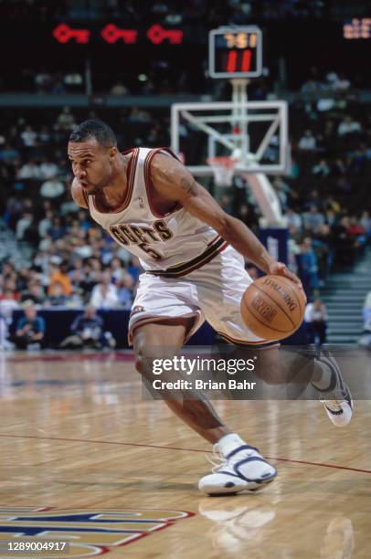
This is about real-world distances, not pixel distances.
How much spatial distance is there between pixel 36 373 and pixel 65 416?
4.36 metres

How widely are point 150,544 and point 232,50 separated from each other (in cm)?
1292

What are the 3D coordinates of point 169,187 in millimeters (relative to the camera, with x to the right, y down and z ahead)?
(-82, -468, 4910)

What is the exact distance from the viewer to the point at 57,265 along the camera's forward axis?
690 inches

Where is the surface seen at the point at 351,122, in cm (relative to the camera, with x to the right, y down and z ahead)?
(406, -384, 2359)

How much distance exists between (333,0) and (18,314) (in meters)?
14.7

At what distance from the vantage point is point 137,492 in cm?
469

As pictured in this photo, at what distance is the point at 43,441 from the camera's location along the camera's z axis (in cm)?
648

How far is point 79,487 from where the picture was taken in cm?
485

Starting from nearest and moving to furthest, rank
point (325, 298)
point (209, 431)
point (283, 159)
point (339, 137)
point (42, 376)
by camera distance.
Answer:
point (209, 431)
point (42, 376)
point (283, 159)
point (325, 298)
point (339, 137)

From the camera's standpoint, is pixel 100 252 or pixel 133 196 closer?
pixel 133 196

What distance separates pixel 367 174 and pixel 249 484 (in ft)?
59.6

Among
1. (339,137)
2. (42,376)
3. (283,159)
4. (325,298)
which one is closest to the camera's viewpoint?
(42,376)

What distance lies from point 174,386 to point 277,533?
117 centimetres

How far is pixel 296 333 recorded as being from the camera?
13.9 meters

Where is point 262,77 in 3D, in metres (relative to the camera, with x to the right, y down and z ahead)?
(2.02, -5.31, 25.25)

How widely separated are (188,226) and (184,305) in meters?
0.44

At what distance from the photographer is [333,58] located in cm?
2633

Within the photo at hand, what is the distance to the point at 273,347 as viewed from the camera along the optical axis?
546 centimetres

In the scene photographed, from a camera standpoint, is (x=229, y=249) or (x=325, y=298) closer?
(x=229, y=249)

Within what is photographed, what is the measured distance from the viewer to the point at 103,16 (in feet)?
85.1

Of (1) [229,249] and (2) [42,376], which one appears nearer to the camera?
(1) [229,249]

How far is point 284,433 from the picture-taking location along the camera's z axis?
22.4 feet
